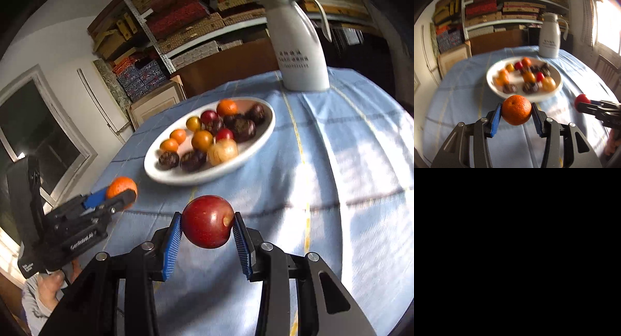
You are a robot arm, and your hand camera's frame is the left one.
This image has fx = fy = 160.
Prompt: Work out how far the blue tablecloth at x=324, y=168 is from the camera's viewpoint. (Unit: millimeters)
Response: 158 mm

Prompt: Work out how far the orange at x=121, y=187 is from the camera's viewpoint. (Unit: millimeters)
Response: 175 mm

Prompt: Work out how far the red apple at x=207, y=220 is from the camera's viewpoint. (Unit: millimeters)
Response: 103 mm

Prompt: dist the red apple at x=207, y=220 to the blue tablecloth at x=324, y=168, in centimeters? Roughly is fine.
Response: 16 cm

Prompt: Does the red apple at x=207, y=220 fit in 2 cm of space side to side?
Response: No

